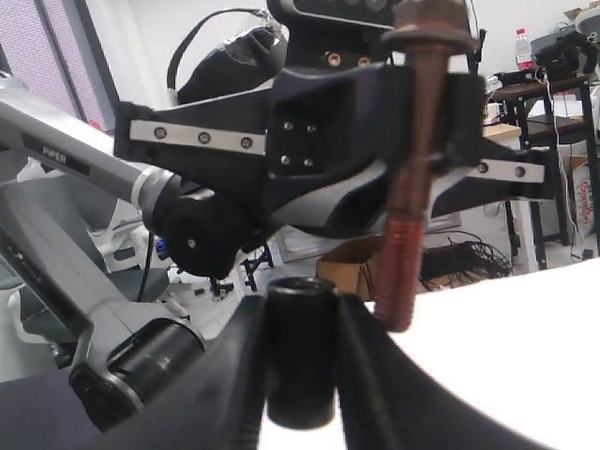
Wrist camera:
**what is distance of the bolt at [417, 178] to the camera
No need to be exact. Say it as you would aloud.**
One hundred two millimetres

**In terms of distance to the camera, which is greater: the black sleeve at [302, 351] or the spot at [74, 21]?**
The spot at [74, 21]

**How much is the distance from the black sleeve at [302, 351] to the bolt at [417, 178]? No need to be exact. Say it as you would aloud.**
Forty-seven millimetres

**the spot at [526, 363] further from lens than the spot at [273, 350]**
Yes

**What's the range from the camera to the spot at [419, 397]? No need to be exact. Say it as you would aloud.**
Seventy-four millimetres

